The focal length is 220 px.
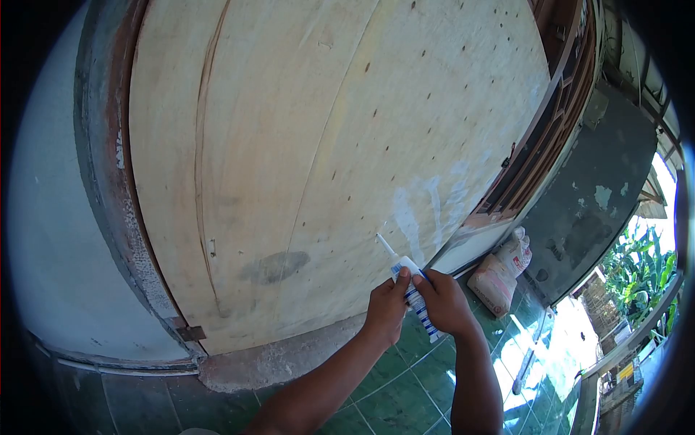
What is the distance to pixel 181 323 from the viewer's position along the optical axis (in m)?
0.323

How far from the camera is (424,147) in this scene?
0.310m

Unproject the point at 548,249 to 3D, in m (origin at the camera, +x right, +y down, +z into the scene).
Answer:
(2.167, 0.320, 1.684)

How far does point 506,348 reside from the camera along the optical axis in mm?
1031

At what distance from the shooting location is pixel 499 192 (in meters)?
0.789

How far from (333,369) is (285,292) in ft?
0.614

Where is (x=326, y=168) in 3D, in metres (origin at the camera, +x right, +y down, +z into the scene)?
(-0.026, -0.060, 0.253)

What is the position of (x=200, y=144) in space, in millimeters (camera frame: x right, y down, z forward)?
(-128, -66, 154)

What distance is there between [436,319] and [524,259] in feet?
6.001

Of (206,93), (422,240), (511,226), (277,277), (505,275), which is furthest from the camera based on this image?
(511,226)

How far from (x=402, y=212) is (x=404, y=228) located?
2.92 inches

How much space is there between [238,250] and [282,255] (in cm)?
7.7

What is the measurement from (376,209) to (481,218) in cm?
75.9

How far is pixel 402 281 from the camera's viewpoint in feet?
1.215

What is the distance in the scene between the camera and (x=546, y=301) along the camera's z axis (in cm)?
166.3

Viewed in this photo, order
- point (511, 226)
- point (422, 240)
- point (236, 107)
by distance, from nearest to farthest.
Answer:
point (236, 107) → point (422, 240) → point (511, 226)

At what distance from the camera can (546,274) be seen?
1676mm

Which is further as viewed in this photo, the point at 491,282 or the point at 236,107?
the point at 491,282

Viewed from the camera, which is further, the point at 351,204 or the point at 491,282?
the point at 491,282

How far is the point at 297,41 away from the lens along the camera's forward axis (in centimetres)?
13.2

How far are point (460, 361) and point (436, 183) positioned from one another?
32.9 cm

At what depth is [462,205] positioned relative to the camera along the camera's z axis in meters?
0.568

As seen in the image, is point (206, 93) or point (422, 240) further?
point (422, 240)
